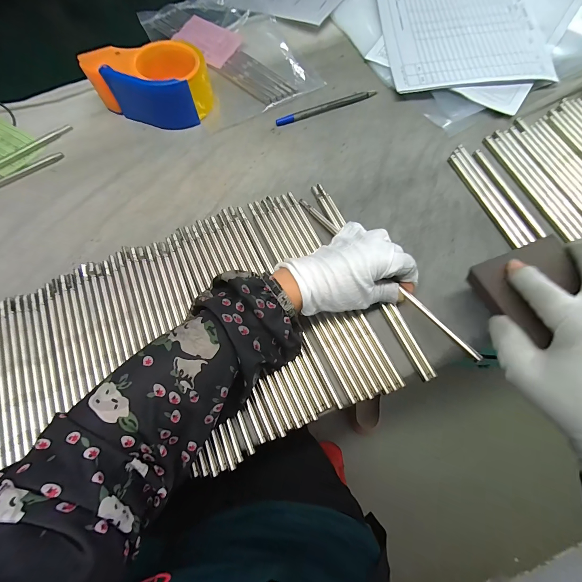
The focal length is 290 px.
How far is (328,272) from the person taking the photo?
0.24 m

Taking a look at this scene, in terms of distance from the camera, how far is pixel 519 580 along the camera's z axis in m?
0.83

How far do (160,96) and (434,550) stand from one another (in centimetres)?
132.8

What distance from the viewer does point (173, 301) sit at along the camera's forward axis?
303 mm

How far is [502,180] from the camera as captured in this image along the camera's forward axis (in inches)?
13.45

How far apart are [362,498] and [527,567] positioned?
0.48 metres

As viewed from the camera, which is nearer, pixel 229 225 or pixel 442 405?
pixel 229 225

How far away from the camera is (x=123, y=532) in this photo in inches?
6.68

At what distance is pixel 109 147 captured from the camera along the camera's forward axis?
1.263 feet

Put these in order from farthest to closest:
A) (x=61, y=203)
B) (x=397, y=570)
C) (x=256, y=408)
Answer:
(x=397, y=570) → (x=61, y=203) → (x=256, y=408)

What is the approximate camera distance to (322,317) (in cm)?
28.9

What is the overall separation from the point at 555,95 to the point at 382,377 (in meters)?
0.44

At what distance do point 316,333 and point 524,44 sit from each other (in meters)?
0.49

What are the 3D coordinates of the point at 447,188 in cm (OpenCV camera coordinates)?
(18.3, -12.0, 33.9)

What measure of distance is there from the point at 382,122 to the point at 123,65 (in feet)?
1.05

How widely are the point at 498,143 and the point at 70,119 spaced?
565mm

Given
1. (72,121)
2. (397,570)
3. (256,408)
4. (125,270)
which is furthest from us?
(397,570)

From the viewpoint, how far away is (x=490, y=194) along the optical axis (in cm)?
33.5

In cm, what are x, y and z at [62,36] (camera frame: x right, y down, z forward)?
(-47.2, -52.5, 59.8)

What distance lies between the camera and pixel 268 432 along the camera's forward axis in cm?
25.8

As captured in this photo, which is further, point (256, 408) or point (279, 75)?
point (279, 75)

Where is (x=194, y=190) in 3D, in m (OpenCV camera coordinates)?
(-0.118, -0.122, 0.354)

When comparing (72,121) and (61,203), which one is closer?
(61,203)
